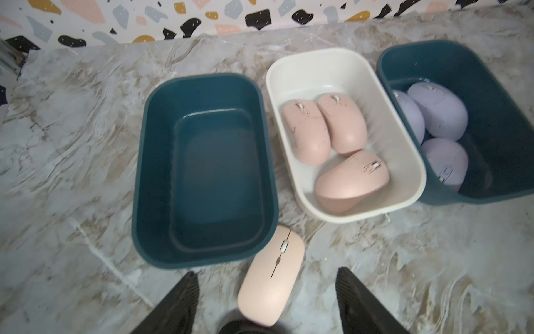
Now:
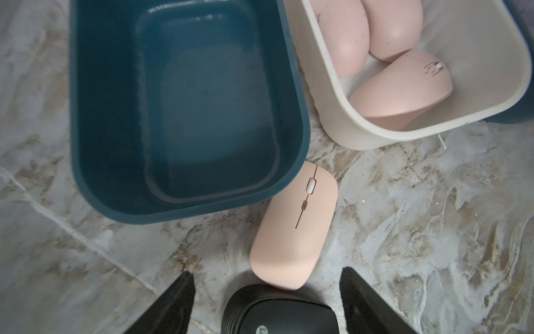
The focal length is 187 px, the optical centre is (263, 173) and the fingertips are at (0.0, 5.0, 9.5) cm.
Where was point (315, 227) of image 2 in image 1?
[285, 278]
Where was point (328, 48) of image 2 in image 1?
[295, 150]
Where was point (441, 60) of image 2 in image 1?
[380, 159]
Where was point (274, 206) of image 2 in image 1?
[257, 259]
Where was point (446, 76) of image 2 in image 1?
[382, 171]
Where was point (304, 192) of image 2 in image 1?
[279, 250]
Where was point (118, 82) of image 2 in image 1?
[159, 166]
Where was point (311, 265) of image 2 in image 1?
[281, 308]
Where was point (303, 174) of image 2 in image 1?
[279, 237]
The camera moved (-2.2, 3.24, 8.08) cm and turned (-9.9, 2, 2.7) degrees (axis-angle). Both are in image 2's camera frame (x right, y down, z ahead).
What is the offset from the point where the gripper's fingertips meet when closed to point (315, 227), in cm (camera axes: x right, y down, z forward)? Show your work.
Match in image 1: (285, 278)
Lens distortion: small
Corrected for the turn = (285, 278) rotated by (9.9, -2, -2.7) degrees = (281, 238)
Parallax in x = 281 - 315 = -34 px
Pixels from centre = 281 - 263 = 18 px
Depth = (focal length * move right - pixels from centre * move ahead) / parallax = (187 * (-2.2) - 18 * 8.08) / (-34) = (-411.4 - 145.44) / (-34) = -556.84 / (-34) = 16.4 cm
Right of the camera ≈ 4.5 cm
Down from the camera ≈ 4.4 cm
Offset = (right, down, depth) - fingertips = (4.5, 4.4, 16.4) - (0.0, 5.0, 9.5) = (4.5, -0.6, 6.9) cm
Is that point where the fingertips would close? no
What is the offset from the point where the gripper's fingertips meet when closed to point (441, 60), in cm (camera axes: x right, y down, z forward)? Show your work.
Match in image 1: (380, 159)
Lens distortion: small
Corrected for the turn = (380, 159) rotated by (9.9, -2, -2.7) degrees = (373, 121)
Parallax in x = 373 - 441 = -68 px
Pixels from centre = 373 - 263 = 110 px
Depth = (focal length * move right - pixels from centre * move ahead) / parallax = (187 * (-2.2) - 110 * 8.08) / (-68) = (-411.4 - 888.8) / (-68) = -1300.2 / (-68) = 19.1 cm
Right of the camera ≈ 18.2 cm
Down from the camera ≈ -10.9 cm
Offset = (right, down, depth) - fingertips = (18.2, -10.9, 19.1) - (0.0, 5.0, 9.5) = (18.2, -15.9, 9.6) cm
Is that point where the fingertips would close? no
